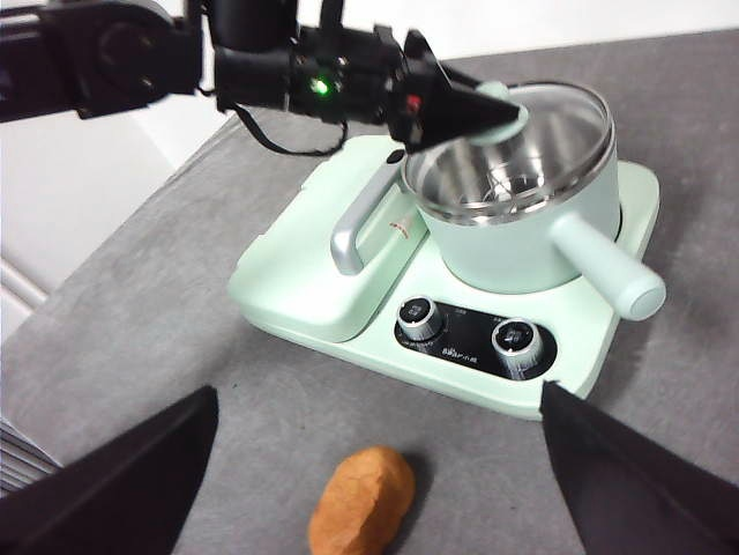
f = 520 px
Tell me if the spot at (483, 98) is nearer to the camera than 0.6 m.
Yes
dist the spot at (184, 211) to the spot at (403, 186)?
0.498 m
The spot at (56, 399) — depth?
0.649 m
Give me the range from the camera to the spot at (472, 252).
0.392 m
Camera-to-spot at (403, 186) range?
0.488 m
Report the depth value at the spot at (184, 211).
0.851 m
Can you measure the spot at (56, 399) to the spot at (483, 98)?
0.620 m
Estimate how far from the lens the spot at (35, 174) is.
1.336 m
